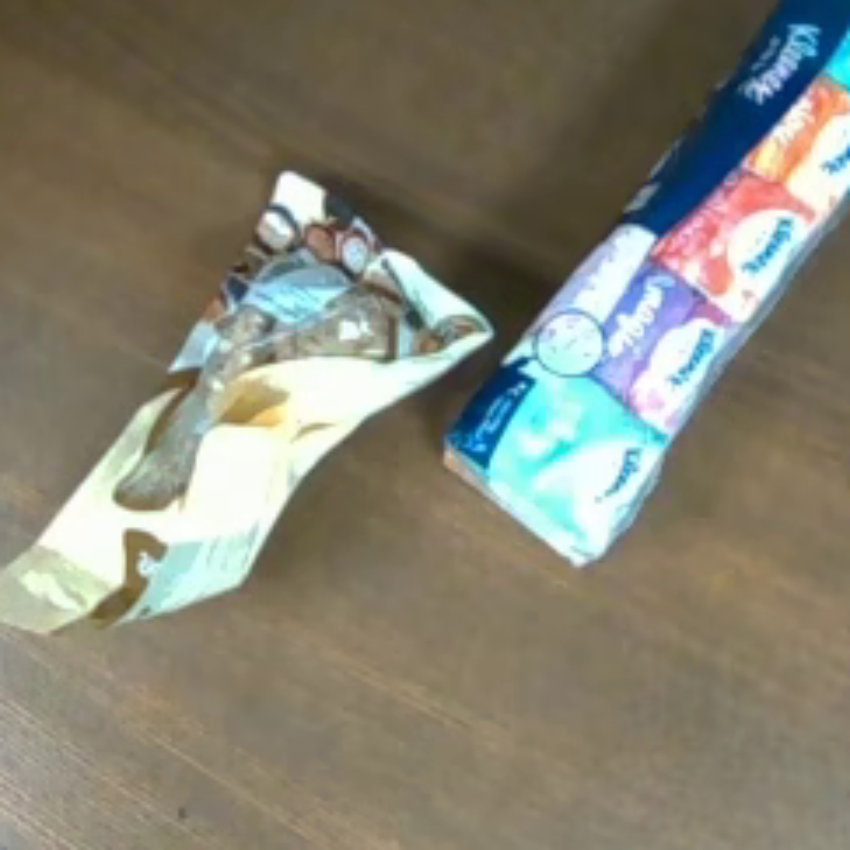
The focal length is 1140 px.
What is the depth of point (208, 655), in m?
0.459
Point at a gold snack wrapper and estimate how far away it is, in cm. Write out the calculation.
Location: (334, 330)
Edge pixels: (109, 623), (390, 248)
Size in pixels = sqrt((390 - 109)**2 + (623 - 248)**2) = 469 px
Physical size ~ 17.7 cm
Depth = focal length * physical size / size in pixels = 1140 * 17.7 / 469 = 43.0 cm
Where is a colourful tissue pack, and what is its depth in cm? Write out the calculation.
Location: (575, 418)
Edge pixels: (635, 204), (775, 303)
Size in pixels = sqrt((775 - 635)**2 + (303 - 204)**2) = 171 px
Physical size ~ 6.6 cm
Depth = focal length * physical size / size in pixels = 1140 * 6.6 / 171 = 44.0 cm
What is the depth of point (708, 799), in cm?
44.6
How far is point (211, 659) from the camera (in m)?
0.459
